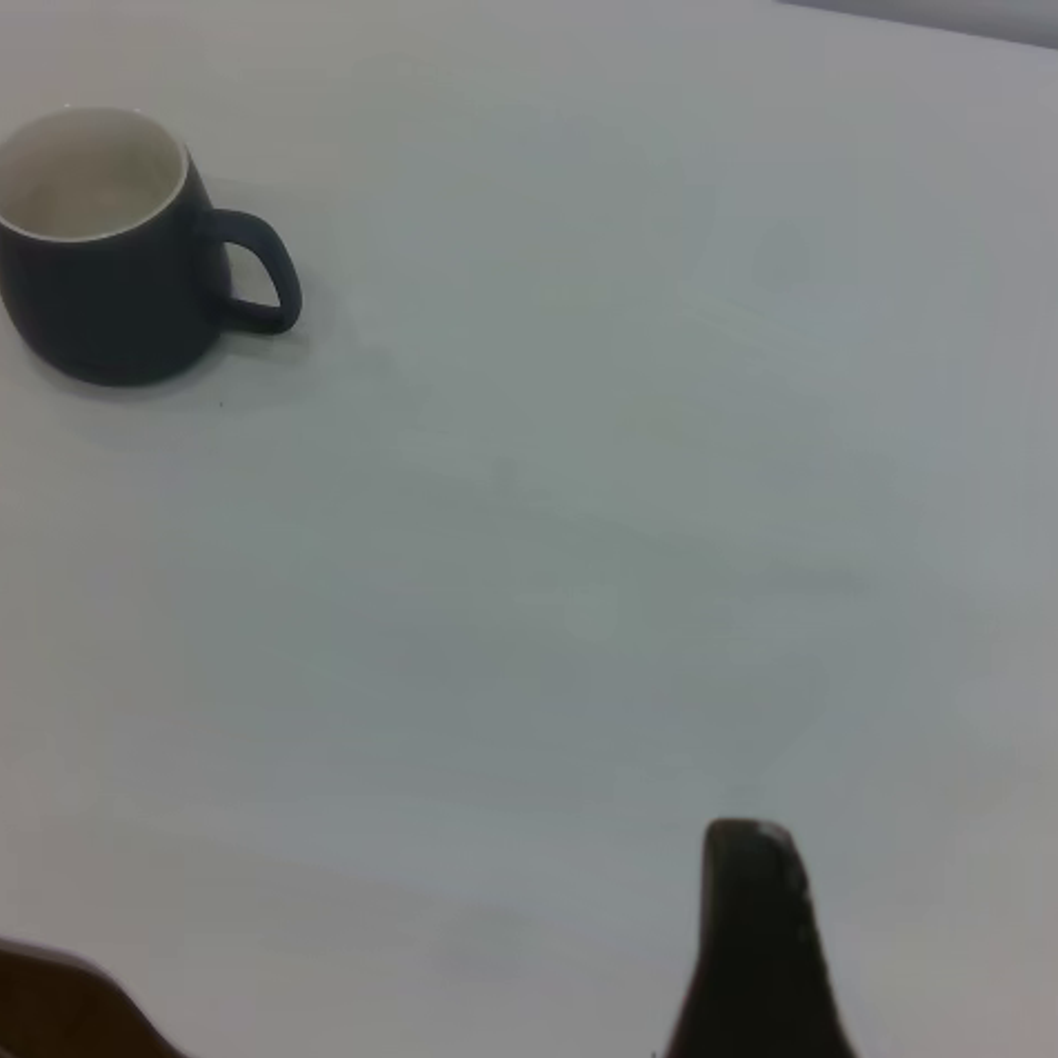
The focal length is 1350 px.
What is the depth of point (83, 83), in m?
0.694
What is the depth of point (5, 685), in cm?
51.5
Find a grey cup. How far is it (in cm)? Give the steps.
Position in the image: (107, 247)
Edges: (77, 109), (182, 369)
Span in the image = sqrt((182 - 77)**2 + (369 - 109)**2) = 280 px
True span ~ 11.3 cm
Depth = focal length * true span / span in the image = 1350 * 11.3 / 280 = 54.5 cm
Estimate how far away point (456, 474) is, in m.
0.570
